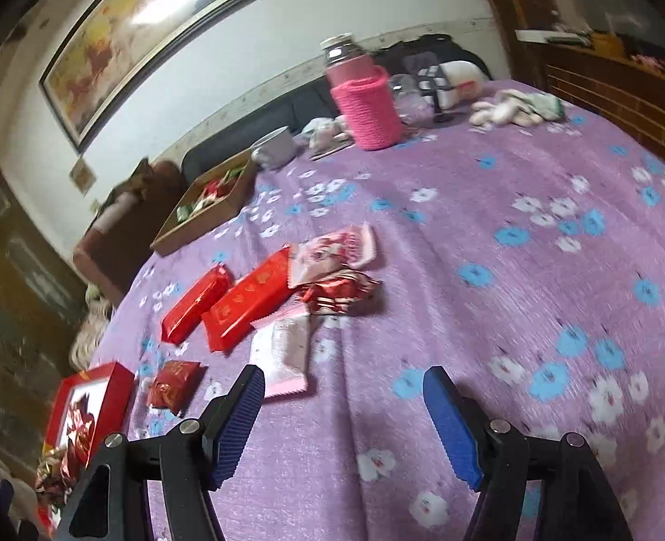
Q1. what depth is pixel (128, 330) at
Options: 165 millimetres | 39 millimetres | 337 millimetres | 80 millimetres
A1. 337 millimetres

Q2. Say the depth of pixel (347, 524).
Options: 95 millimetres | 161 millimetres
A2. 95 millimetres

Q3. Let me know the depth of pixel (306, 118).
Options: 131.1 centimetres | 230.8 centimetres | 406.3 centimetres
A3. 131.1 centimetres

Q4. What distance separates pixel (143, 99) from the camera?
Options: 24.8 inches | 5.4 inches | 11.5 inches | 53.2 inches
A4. 53.2 inches

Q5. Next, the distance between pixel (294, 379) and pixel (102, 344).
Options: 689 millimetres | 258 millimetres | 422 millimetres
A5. 422 millimetres

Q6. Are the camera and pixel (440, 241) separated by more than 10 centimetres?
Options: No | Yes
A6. Yes

